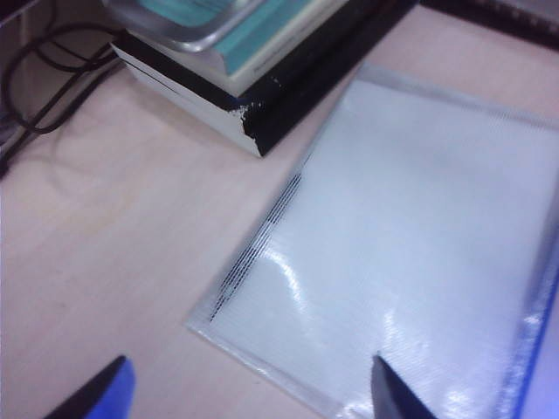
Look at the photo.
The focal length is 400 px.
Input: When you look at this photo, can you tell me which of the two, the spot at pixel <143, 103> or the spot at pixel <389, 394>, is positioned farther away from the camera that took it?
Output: The spot at pixel <143, 103>.
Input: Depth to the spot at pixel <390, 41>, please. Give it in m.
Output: 0.460 m.
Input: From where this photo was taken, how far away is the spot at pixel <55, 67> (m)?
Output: 0.446 m.
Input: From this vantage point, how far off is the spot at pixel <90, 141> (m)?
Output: 0.437 m.
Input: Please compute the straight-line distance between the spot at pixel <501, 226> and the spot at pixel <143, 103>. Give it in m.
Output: 0.390 m.
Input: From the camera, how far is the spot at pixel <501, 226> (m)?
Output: 0.332 m.
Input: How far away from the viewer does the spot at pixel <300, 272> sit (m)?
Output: 0.333 m.
